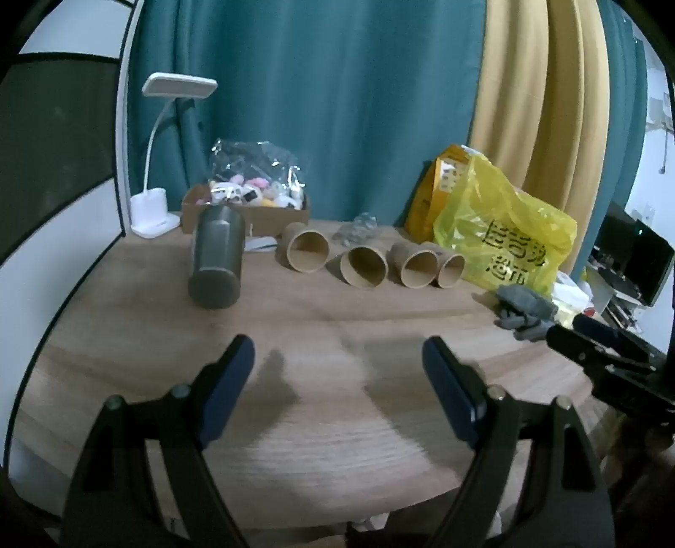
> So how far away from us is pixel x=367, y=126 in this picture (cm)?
About 52.5 cm.
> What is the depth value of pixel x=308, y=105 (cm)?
About 47.3 cm.
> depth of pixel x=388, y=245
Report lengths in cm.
About 57.8 cm.
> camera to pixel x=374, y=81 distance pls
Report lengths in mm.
About 457 mm.
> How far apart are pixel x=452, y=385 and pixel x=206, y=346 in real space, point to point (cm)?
About 26.7 cm.
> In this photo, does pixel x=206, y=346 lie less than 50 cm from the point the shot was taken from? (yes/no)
Yes.
